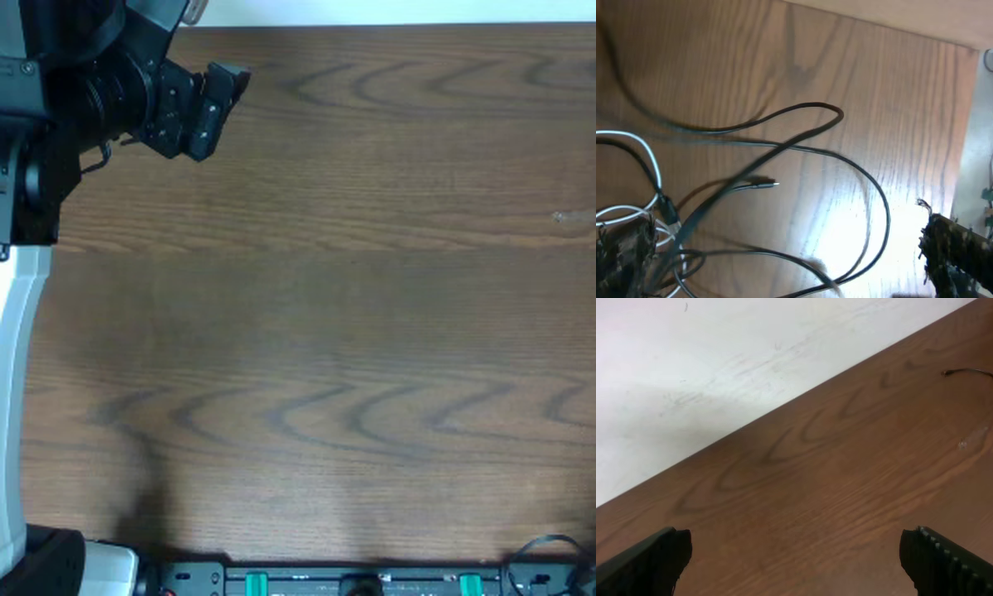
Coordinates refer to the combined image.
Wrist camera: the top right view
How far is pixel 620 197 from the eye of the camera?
0.948ft

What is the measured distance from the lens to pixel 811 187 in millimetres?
333

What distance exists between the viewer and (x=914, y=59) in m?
0.351

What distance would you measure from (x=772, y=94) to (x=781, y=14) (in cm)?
9.4

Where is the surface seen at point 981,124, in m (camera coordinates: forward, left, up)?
(1.361, -0.926, 0.122)

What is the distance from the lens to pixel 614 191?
0.287 metres

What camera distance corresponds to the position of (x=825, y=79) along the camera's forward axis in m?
0.329

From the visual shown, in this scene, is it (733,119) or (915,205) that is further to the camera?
(915,205)

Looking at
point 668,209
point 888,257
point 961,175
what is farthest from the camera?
point 961,175

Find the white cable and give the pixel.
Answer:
(640,139)

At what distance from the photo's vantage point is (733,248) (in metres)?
0.317

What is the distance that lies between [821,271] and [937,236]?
11.18 inches

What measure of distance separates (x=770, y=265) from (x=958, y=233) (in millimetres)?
285

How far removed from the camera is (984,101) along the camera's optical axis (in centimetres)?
135.8

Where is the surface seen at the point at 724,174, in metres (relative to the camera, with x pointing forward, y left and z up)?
(0.311, 0.082, -0.029)

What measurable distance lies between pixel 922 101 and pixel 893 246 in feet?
0.642

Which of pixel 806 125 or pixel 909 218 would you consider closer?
pixel 806 125

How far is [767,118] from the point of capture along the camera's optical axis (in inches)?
12.49
